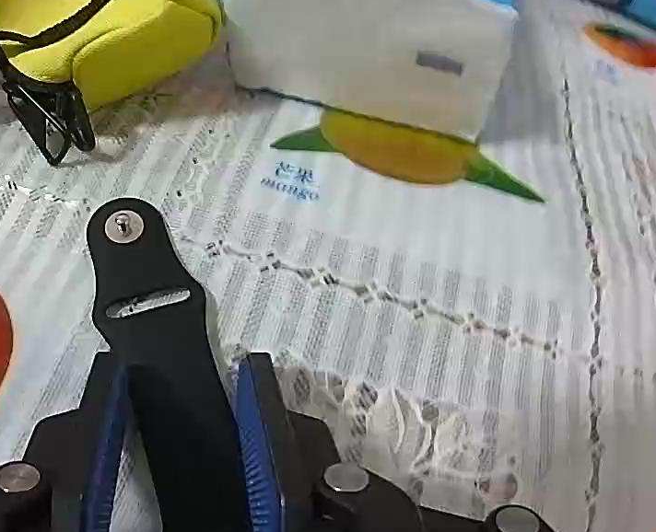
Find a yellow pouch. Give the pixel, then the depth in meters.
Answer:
(99, 5), 0.153 meters

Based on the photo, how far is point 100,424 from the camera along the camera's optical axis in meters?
0.086

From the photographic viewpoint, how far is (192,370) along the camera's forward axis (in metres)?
0.122

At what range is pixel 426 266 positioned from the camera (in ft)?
0.502

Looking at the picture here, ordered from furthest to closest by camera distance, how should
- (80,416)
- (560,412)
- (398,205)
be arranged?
(398,205) → (560,412) → (80,416)

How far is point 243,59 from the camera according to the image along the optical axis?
0.567 ft

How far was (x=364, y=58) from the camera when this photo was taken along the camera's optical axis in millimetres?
166

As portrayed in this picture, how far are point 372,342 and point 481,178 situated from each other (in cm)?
7.1

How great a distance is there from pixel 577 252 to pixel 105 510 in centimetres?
14.8

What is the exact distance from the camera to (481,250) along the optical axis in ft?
0.524

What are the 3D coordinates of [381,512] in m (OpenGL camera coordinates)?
(0.009, -0.034, -0.075)

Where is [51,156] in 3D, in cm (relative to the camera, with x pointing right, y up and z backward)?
(-8.0, 3.2, -14.9)

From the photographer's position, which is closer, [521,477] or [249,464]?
[249,464]

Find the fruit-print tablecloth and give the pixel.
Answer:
[494,336]

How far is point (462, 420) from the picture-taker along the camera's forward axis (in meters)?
0.130

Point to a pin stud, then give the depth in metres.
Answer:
[123, 225], 0.141 metres

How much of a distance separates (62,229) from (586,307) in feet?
0.492

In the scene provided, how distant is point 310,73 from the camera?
0.174 meters

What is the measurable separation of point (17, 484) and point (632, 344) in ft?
0.517

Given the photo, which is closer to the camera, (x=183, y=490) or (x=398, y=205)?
(x=183, y=490)
